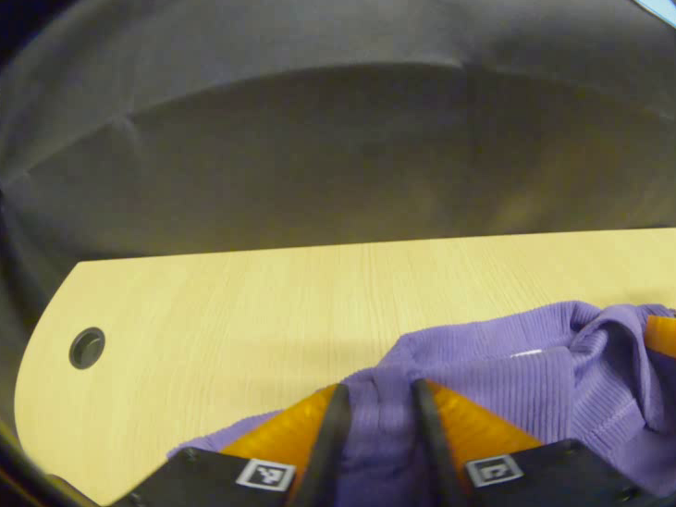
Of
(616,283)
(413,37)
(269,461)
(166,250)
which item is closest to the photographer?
(269,461)

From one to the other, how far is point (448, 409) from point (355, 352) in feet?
0.29

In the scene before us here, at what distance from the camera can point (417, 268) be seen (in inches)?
9.71

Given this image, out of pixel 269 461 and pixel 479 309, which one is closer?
pixel 269 461

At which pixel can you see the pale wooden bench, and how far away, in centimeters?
(230, 305), 22.5 centimeters

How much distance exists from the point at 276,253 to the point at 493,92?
0.26 metres

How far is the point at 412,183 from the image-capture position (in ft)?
0.80

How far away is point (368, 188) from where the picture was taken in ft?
0.82

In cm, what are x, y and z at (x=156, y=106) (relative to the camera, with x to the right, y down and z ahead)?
(-17.4, -15.0, 19.9)

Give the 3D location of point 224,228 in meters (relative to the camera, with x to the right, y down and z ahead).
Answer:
(-0.116, -0.028, 0.281)

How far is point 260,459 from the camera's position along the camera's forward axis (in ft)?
0.23

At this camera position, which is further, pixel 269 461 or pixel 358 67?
pixel 358 67

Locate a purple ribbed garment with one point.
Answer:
[526,370]

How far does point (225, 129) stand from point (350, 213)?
144mm

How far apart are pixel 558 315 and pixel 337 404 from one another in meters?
0.17

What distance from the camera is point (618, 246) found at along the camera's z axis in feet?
0.79

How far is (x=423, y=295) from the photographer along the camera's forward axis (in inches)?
8.68

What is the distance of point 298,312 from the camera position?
21.6cm

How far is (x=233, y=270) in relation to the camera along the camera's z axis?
262mm
